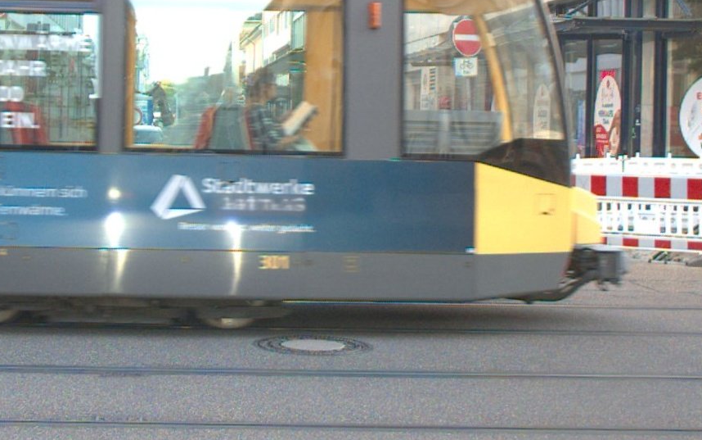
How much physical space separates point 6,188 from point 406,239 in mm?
2901

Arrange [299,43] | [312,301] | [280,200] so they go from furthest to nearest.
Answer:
[299,43] > [312,301] > [280,200]

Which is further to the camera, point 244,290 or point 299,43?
point 299,43

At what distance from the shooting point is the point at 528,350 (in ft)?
30.8

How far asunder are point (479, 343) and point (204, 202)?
2161mm

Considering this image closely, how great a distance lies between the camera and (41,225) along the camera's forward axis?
9.25 m

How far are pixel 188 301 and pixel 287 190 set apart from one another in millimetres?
1101

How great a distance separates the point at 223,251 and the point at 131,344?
94 cm

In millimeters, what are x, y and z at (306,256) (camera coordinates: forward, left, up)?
(9513, 320, -253)

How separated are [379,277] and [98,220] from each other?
2053 mm

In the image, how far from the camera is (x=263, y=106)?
31.6ft

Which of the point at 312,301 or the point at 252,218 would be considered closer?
the point at 252,218

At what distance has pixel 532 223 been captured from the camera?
10007 mm

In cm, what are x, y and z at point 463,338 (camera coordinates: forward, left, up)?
(972, -80, -80)

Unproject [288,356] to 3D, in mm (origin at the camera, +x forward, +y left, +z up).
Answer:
(8760, 413, -852)

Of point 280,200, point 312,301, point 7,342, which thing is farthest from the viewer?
point 312,301

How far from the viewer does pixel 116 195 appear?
9323 millimetres

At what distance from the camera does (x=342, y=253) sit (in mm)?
9542

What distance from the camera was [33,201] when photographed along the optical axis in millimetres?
9245

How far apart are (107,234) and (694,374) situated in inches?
158

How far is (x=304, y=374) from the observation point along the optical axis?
323 inches

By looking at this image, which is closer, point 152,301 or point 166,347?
point 166,347

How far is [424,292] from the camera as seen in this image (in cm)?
974
